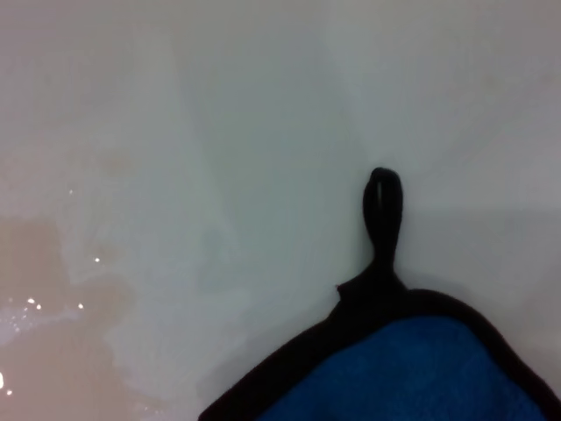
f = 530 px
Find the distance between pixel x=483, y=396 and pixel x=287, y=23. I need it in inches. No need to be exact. 7 inches
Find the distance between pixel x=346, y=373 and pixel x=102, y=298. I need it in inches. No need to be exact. 4 inches
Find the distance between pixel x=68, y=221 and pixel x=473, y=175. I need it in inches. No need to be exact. 7 inches
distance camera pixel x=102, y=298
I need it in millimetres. 214 millimetres
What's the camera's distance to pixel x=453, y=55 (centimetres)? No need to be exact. 24 centimetres
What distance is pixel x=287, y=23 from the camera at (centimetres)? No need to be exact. 23 centimetres
